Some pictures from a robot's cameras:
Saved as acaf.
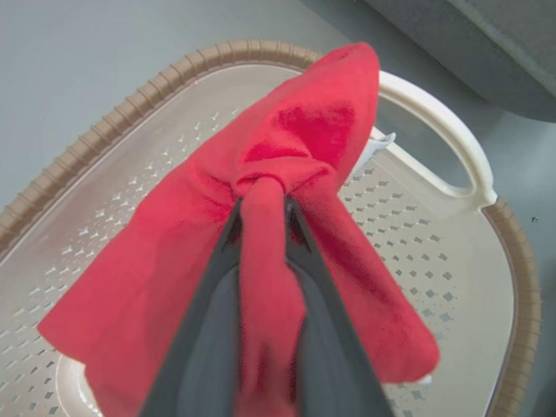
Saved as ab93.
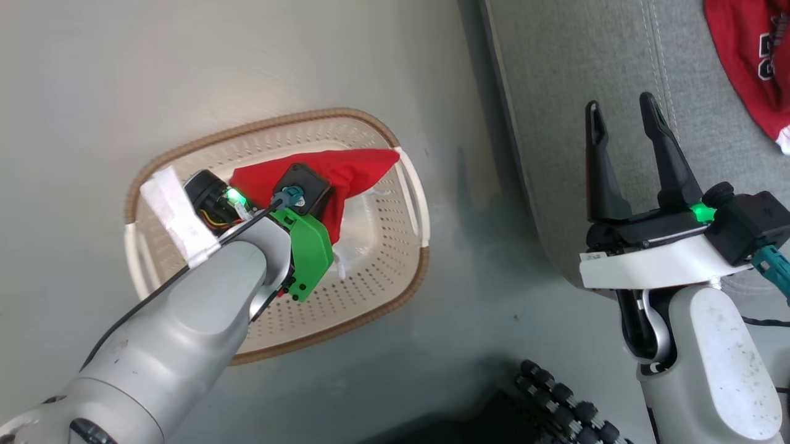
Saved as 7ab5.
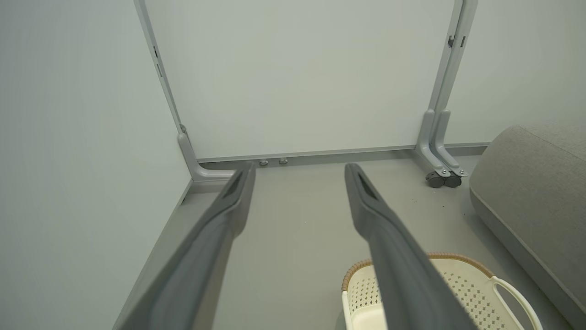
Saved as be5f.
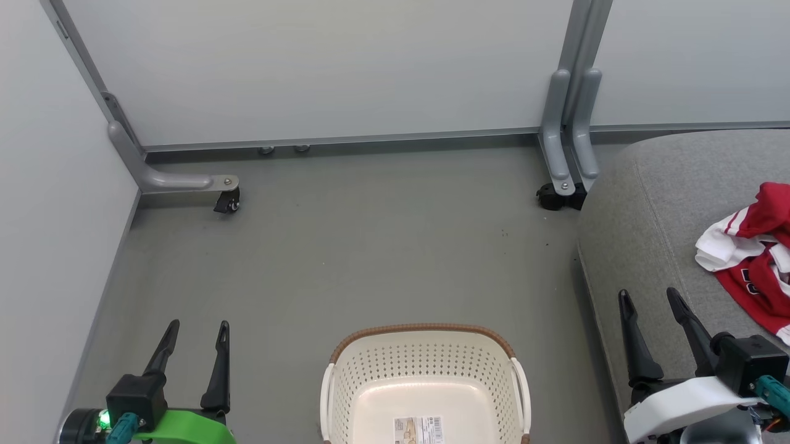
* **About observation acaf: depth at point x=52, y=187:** 0.131 metres
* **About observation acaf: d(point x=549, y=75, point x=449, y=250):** 0.174 metres
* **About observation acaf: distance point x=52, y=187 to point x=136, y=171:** 0.046 metres
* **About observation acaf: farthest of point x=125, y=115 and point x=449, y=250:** point x=449, y=250
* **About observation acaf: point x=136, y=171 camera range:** 0.171 metres
